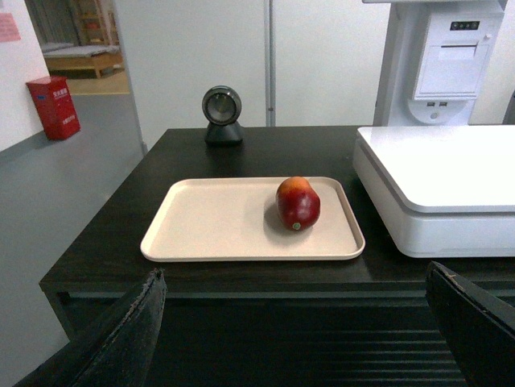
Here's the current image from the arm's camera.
1. How far left or right should I steer the arm to line up with the mango seen at (298, 204)? Use mm.
38 millimetres to the right
2. How far is it, along the gripper's heading, from the fingertips to the mango seen at (298, 204)? Use mm.
306 millimetres
